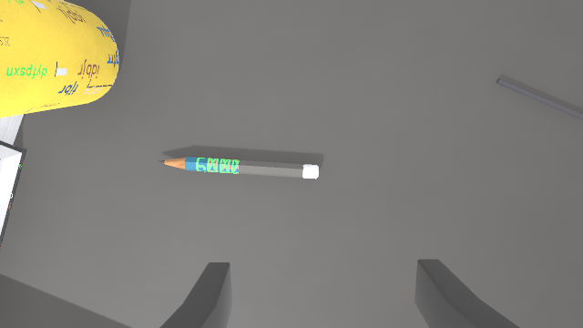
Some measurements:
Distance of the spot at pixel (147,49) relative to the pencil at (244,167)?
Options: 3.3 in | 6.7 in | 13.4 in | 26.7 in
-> 3.3 in
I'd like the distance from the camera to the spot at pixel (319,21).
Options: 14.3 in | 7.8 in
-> 7.8 in
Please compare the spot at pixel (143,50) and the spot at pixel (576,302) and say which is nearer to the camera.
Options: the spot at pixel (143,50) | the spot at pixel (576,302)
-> the spot at pixel (143,50)
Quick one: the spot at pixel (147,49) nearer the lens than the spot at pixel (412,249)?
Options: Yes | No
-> Yes
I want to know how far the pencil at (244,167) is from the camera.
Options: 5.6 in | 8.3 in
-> 8.3 in
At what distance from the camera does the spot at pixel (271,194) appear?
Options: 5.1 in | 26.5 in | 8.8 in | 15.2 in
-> 8.8 in
